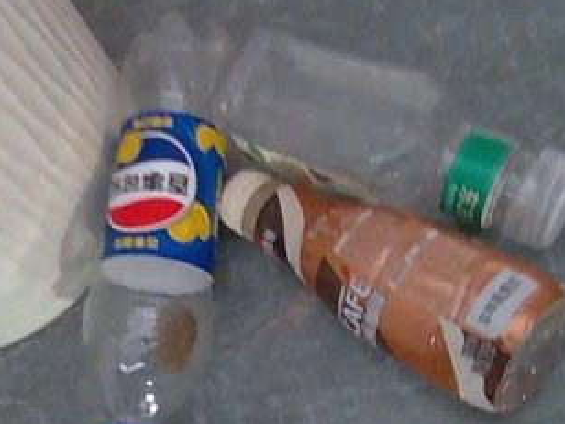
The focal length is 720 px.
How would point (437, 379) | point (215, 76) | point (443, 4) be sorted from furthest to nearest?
point (443, 4), point (215, 76), point (437, 379)

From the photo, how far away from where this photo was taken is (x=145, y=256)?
0.33 m

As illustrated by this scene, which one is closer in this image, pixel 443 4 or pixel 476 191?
pixel 476 191

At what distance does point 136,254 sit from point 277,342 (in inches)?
3.27

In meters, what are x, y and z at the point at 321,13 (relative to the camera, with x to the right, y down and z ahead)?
(0.021, -0.112, 0.429)

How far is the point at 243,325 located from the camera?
1.190ft

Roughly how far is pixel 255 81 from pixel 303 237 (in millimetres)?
82

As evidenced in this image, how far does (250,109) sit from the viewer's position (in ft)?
1.16

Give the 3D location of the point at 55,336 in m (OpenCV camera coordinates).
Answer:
(-0.128, 0.070, 0.390)

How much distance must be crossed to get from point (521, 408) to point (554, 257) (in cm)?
6.9

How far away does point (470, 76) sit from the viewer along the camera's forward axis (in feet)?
1.27

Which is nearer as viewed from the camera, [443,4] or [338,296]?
[338,296]

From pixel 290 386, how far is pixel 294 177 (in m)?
0.10

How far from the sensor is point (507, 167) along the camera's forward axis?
31.0cm

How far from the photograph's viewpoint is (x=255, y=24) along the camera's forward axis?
440 millimetres

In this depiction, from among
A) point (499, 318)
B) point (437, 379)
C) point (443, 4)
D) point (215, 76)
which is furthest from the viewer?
point (443, 4)

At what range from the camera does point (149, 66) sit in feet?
1.26

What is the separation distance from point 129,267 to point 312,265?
0.09 metres

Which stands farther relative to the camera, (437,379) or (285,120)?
(285,120)

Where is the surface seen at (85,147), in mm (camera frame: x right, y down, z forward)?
(-99, -32, 353)

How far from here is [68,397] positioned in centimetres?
37.2

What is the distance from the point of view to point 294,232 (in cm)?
33.1

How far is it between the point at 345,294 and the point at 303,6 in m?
0.20
